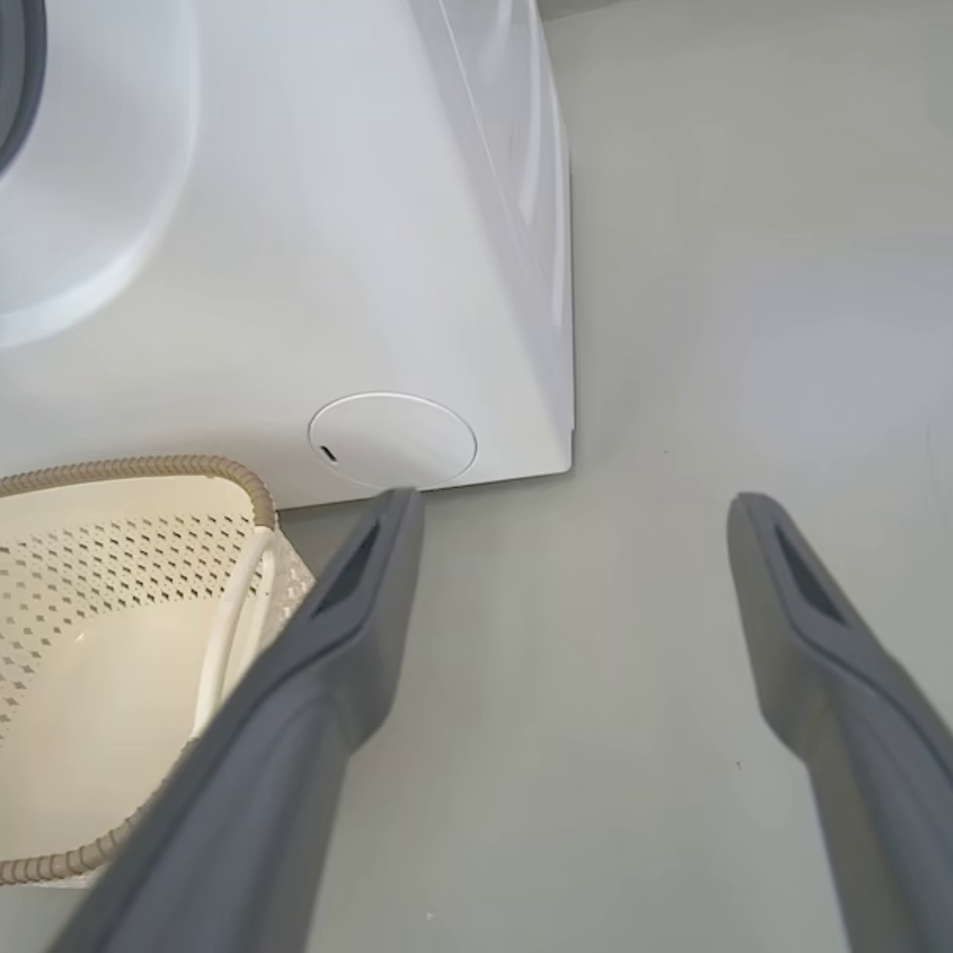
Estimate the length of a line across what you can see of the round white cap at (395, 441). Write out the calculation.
Real size ≈ 10.4 cm
Endpoints: (310, 441), (476, 441)
Apparent size = 476 - 310 = 166 px
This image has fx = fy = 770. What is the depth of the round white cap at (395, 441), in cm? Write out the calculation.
Depth = focal length · real size / apparent size = 770 · 10.4 / 166 = 48.2 cm
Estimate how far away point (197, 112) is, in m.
0.32
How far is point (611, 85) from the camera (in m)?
0.86
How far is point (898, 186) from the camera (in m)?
0.65
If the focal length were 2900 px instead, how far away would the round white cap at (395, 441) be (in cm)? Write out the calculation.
Depth = focal length · real size / apparent size = 2900 · 10.4 / 166 = 181.7 cm
